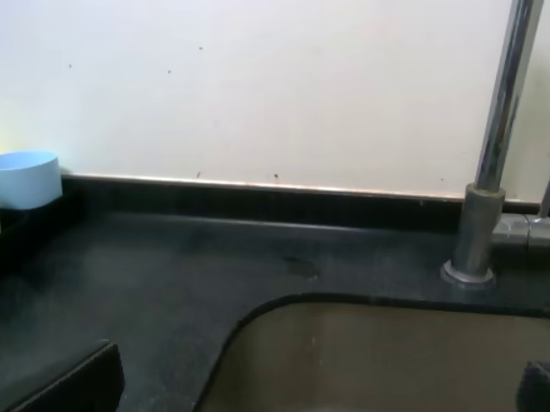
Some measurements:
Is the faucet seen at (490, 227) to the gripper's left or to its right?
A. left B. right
B.

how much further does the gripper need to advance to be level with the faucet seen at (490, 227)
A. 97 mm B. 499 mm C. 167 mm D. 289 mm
D.

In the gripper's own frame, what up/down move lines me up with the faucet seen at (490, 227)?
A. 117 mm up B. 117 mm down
B.

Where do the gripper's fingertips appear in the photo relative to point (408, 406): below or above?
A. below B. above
B.

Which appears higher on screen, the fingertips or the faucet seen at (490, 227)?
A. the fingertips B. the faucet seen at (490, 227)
B.

